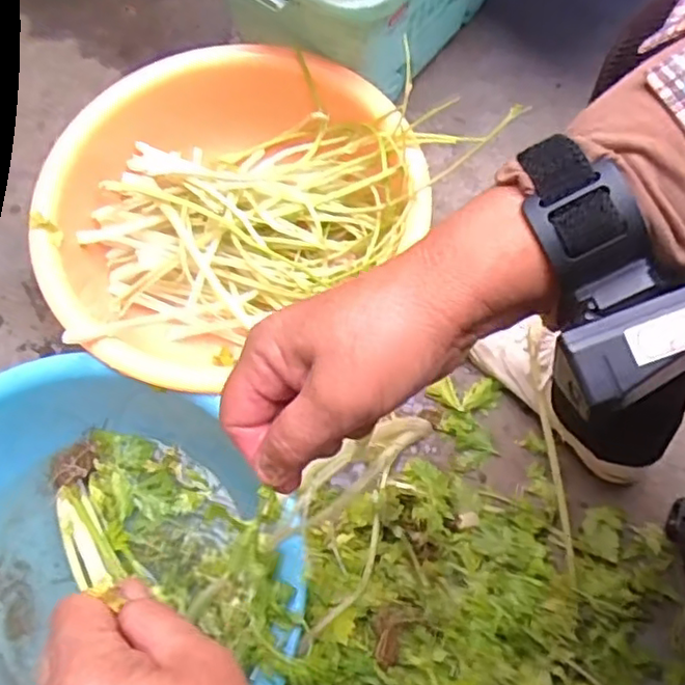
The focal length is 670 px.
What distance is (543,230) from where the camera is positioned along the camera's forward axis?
0.835 ft

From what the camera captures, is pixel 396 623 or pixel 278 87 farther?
pixel 278 87

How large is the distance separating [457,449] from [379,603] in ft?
0.554

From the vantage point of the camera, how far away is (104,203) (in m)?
0.730

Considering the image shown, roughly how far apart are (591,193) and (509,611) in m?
0.462

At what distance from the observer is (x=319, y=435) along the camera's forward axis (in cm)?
26.4

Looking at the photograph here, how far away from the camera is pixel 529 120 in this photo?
0.818 m

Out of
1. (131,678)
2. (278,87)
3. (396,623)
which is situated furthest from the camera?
(278,87)

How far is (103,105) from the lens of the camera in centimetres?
72.1

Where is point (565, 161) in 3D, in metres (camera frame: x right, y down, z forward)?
(0.084, -0.068, 0.253)

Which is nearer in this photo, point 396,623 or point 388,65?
point 396,623

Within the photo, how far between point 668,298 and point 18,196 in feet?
2.556

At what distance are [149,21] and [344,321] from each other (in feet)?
2.656

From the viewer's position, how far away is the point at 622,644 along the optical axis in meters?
0.598

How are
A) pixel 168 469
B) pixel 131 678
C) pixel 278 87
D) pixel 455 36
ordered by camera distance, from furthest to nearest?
pixel 455 36 > pixel 278 87 > pixel 168 469 > pixel 131 678

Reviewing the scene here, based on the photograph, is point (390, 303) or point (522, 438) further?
point (522, 438)

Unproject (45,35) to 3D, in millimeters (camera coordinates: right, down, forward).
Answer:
(-393, -405, 889)

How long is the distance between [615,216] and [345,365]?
113 mm

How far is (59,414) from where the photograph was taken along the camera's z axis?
64.2 centimetres

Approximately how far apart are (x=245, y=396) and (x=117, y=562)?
1.366 ft

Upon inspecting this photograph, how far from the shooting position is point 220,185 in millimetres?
699

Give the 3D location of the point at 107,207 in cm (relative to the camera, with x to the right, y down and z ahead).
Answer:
(-25.2, -14.5, 72.1)

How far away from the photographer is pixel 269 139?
2.507 ft
